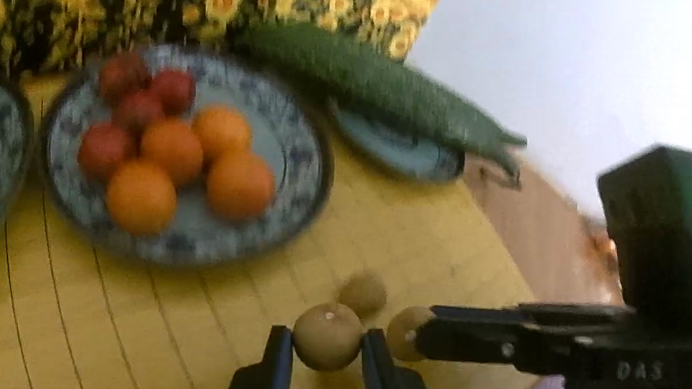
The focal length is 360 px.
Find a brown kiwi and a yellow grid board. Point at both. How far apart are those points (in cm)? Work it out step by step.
Brown kiwi: pixel (326, 333), depth ≈ 11.7 cm
Yellow grid board: pixel (67, 339), depth ≈ 12.6 cm
Offset in the image plane ≈ 11.3 cm
Depth offset = 12.6 − 11.7 = 0.9 cm
Distance = √(offset in the image plane² + depth offset²) = √(11.3² + 0.9²) = 11.3 cm
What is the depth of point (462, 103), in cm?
30.5
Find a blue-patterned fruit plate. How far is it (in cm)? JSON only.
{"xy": [415, 157], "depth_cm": 29.7}
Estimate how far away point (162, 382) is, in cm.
13.7
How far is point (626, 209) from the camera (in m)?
0.145
